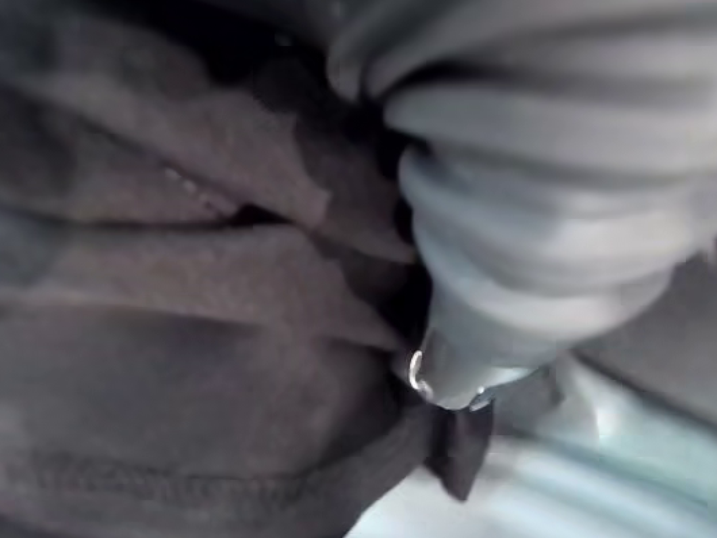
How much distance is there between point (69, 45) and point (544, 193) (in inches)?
2.77

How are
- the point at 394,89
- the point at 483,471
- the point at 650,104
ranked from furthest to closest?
the point at 483,471
the point at 394,89
the point at 650,104

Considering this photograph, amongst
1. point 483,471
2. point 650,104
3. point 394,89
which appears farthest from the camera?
point 483,471

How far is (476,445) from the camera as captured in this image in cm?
10.4

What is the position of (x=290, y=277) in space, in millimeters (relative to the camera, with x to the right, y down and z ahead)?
(-12, 2, 72)

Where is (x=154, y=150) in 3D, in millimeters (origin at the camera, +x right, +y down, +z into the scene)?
(-33, -19, 70)

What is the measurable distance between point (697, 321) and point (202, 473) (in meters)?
0.16

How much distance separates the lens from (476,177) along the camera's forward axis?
0.177ft

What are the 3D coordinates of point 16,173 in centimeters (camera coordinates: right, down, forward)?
(-5.2, -1.4, 6.4)

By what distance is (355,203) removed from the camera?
7.2cm

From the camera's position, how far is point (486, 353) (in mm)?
68

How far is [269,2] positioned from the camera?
2.72 inches

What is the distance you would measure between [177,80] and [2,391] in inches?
2.19

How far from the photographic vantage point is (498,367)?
7.4 cm

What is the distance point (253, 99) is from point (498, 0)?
3.9 centimetres

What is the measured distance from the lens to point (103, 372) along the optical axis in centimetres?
6.8

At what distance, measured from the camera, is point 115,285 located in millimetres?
64

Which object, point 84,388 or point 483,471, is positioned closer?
point 84,388

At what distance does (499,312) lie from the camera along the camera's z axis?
5.7cm

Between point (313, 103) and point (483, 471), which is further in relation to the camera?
point (483, 471)

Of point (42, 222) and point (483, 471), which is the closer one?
point (42, 222)

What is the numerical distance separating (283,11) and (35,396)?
0.07 m
